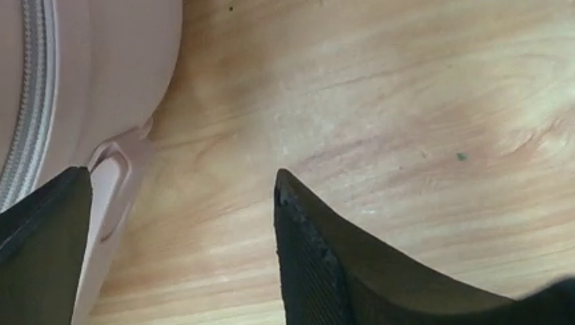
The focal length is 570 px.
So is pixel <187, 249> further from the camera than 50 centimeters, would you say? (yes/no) no
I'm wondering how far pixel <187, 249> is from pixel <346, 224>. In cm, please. 19.9 centimeters
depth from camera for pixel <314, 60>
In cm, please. 23.6 centimeters
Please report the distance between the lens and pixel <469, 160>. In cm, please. 22.7 centimeters
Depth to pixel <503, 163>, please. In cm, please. 22.3 centimeters
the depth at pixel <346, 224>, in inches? 4.3 inches
